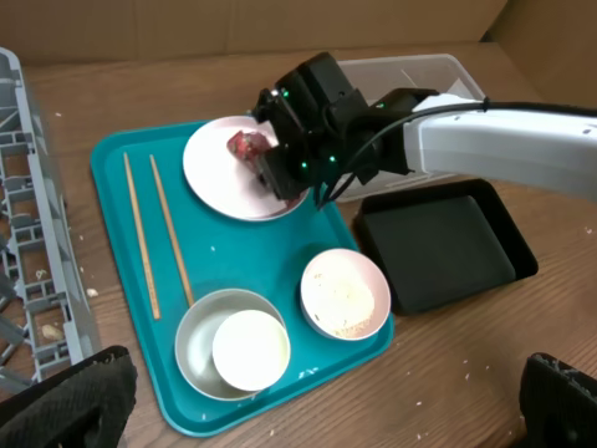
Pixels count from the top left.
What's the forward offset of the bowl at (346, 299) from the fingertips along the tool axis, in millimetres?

About 367 millimetres

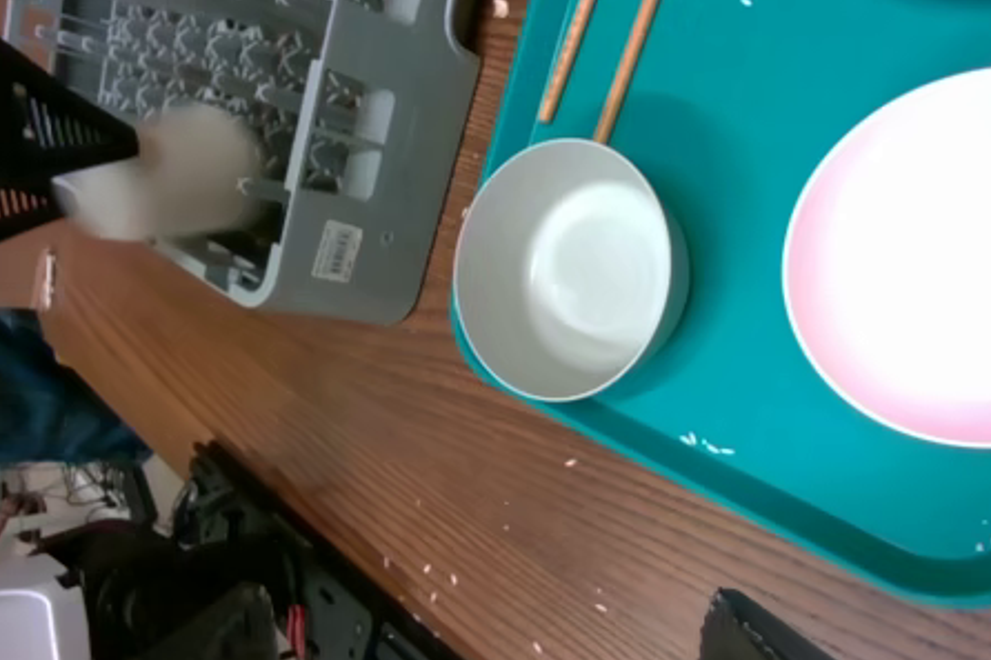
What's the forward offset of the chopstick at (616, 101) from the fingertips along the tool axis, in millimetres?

About 308 millimetres

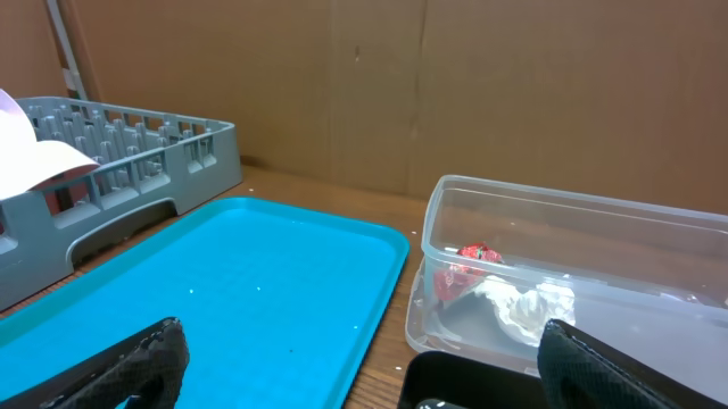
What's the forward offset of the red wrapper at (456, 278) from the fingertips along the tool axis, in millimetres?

About 178 millimetres

